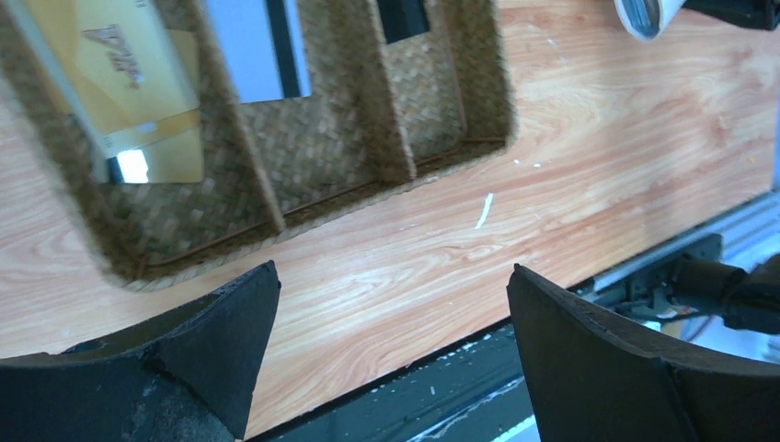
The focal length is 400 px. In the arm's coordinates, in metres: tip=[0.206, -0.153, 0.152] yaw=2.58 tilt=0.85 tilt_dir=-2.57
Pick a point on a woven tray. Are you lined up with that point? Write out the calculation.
Woven tray: at (313, 156)
Spot straight below the gripper: (304, 222)
Error right in the picture ≈ 0.006 m
Error up in the picture ≈ 0.046 m
Picture right, in the arm's axes = (cos(yaw), sin(yaw)) = (cos(2.58), sin(2.58)) = (-0.846, 0.533)
Picture up, in the arm's axes = (-sin(yaw), cos(yaw)) = (-0.533, -0.846)
Move = error right · picture right + error up · picture up = 0.006 · (-0.846, 0.533) + 0.046 · (-0.533, -0.846) = (-0.030, -0.036) m
New position = tip + move = (0.206, -0.153) + (-0.030, -0.036) = (0.176, -0.189) m
Distance to move = √((-0.030)² + (-0.036)²) = 0.047 m
Lined up (within 0.02 m)? 0.047 ≥ 0.02, so no
